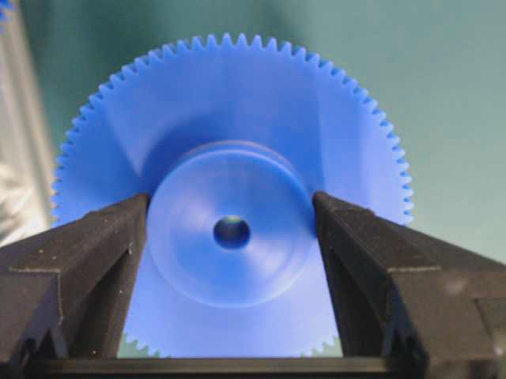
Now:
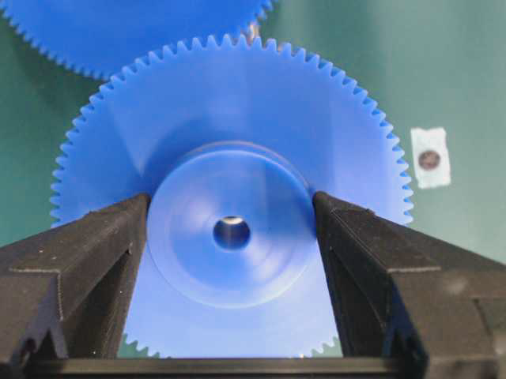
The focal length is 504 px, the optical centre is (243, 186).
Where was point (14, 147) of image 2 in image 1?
out of view
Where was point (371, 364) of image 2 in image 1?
on the gripper
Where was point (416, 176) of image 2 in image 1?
hidden
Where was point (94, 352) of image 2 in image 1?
on the gripper
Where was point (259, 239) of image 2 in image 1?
moved
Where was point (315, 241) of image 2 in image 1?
moved
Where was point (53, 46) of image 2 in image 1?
out of view
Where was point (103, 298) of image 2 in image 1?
on the gripper
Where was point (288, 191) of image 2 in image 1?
moved
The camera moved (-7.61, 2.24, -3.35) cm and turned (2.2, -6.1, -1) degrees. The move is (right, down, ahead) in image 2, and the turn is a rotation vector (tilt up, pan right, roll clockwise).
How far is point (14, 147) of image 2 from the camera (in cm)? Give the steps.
In image 1: out of view, so can't triangulate
Depth ≈ 28.8 cm
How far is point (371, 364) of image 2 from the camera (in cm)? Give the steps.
In image 1: it moves with the camera, so can't triangulate
Depth ≈ 8.2 cm
